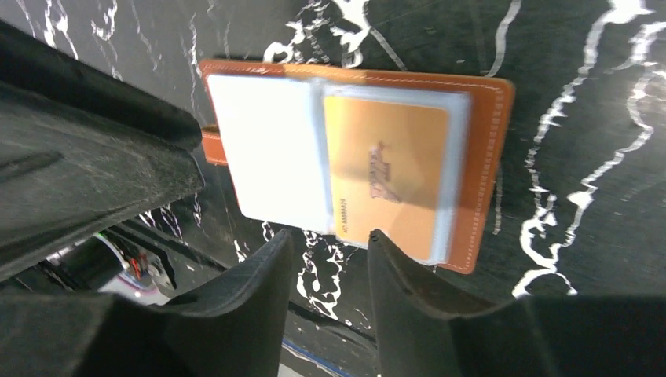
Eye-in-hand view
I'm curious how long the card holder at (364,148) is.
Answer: 15.1 centimetres
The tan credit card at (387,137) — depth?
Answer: 15.0 centimetres
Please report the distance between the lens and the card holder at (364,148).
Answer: 15.9 centimetres
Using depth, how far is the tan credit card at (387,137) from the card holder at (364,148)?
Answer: 1.4 centimetres
